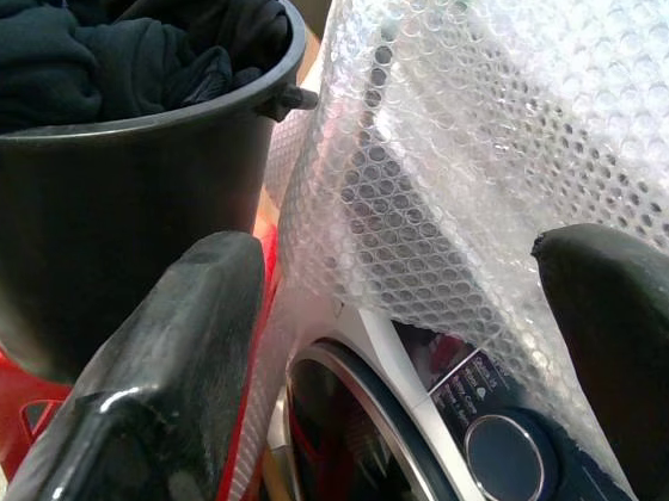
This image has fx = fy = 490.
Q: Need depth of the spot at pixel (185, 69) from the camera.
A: 28.3cm
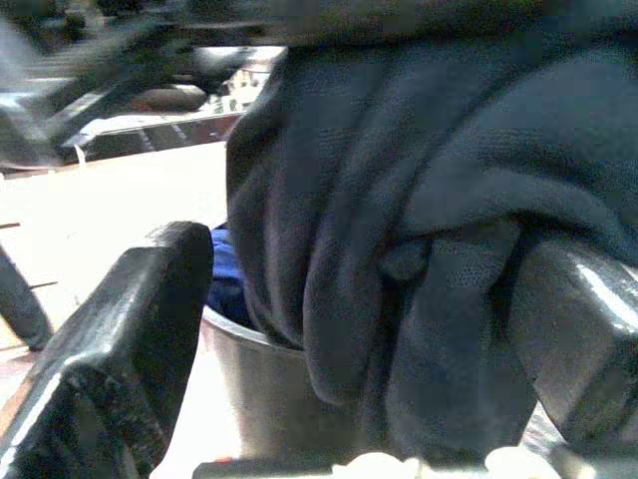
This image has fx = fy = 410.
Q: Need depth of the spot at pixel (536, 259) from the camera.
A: 7.7cm
